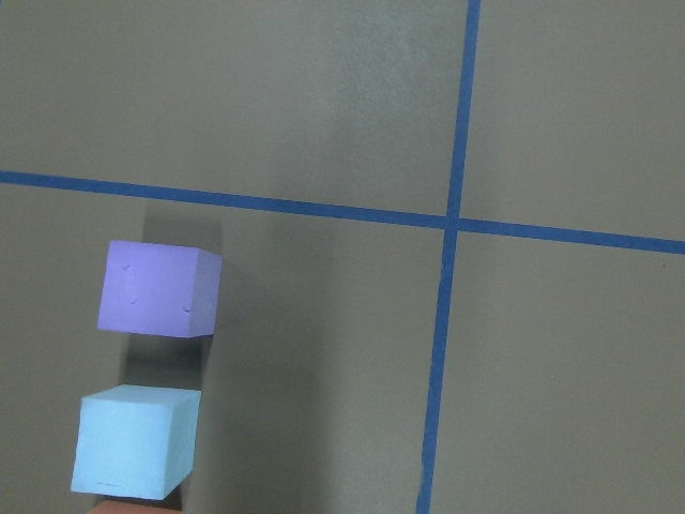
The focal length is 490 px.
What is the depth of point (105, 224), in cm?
39.5
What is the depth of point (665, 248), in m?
0.38
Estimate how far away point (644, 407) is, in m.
0.37
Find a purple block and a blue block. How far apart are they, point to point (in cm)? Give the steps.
Purple block: pixel (161, 289), depth ≈ 32.8 cm
Blue block: pixel (136, 431), depth ≈ 31.8 cm
Difference across the image ≈ 9.1 cm
Depth difference = 32.8 - 31.8 = 1.0 cm
Straight-line distance = sqrt(difference across the image^2 + depth difference^2) = sqrt(9.1^2 + 1.0^2) = 9.2 cm
